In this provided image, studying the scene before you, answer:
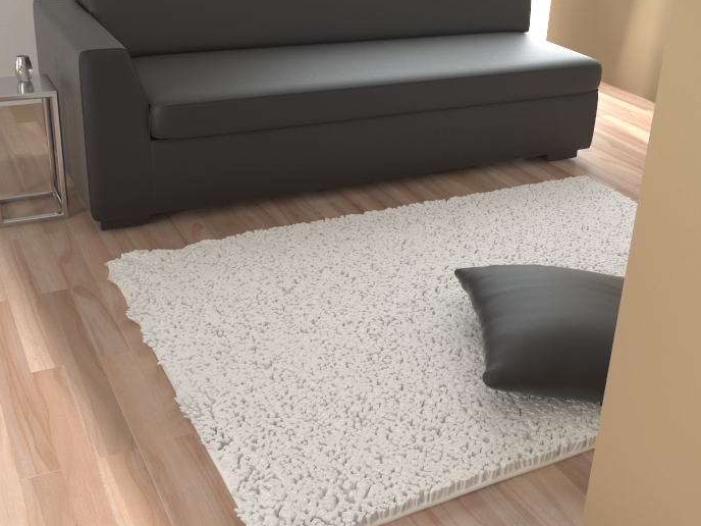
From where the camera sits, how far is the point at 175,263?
2898 mm

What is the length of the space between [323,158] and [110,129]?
801mm

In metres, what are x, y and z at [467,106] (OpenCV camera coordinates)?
(0.47, -0.64, 3.60)

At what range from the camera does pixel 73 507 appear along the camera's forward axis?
197 cm

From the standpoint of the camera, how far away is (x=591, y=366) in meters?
2.22

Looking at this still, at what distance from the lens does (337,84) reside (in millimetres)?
3282

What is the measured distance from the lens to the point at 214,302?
106 inches

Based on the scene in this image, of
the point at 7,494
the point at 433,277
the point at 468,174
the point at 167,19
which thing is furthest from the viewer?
the point at 468,174

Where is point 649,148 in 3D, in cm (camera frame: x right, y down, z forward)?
(37, -14, 110)

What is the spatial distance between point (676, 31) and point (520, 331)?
133 cm

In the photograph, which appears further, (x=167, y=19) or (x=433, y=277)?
(x=167, y=19)

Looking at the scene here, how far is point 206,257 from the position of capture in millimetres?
2947

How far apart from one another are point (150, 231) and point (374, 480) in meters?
1.51

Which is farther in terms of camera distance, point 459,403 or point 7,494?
point 459,403

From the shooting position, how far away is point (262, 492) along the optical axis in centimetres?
198

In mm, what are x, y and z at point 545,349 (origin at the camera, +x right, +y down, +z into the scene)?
(485, 213, 2227)

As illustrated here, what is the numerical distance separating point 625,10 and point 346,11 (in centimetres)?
200

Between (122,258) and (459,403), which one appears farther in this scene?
(122,258)

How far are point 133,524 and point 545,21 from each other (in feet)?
14.9

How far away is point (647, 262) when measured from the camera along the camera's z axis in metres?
1.14

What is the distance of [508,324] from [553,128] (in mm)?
1765

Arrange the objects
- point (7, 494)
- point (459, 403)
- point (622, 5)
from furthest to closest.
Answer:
point (622, 5) > point (459, 403) > point (7, 494)

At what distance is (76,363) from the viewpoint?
2.45m
